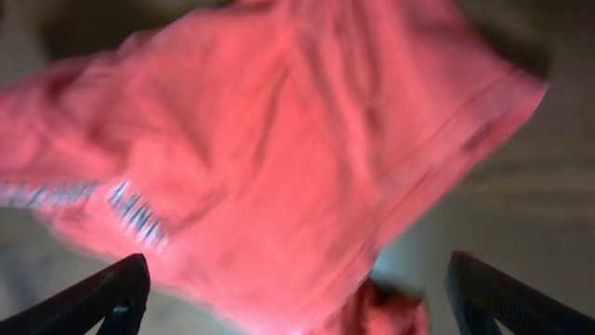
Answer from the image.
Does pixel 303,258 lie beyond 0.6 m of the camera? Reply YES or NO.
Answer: NO
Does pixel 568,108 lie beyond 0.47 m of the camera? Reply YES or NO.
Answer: NO
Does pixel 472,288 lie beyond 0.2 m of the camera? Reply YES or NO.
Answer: NO
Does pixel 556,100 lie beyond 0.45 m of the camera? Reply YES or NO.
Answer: NO
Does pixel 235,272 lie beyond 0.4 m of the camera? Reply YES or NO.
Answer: NO
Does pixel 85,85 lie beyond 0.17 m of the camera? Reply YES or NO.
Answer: YES
